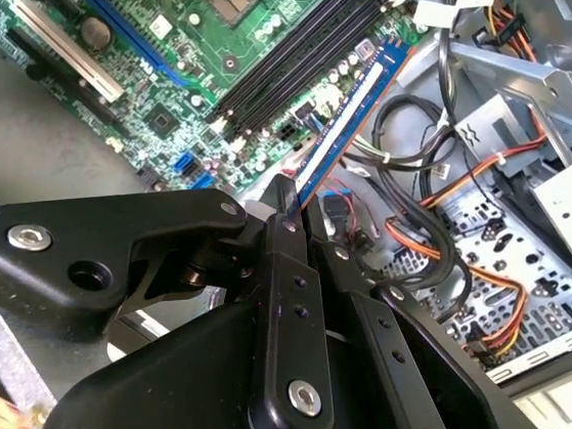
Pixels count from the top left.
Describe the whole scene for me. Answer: A black gripper holds a thin blue stick over the inside of an open computer. A green circuit board with long black slots is at the top left, and bundles of black, orange and red cables run along the right side. Perforated metal panels can be seen beneath the cables.
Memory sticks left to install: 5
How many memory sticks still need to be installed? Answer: 5 memory sticks
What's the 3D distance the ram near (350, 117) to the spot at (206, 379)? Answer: around 11.0 centimetres
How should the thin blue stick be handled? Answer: Hold it gently by its edges, and avoid bending it or touching its metal contacts.
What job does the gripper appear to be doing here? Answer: It seems to be installing or removing a memory stick in an open computer.
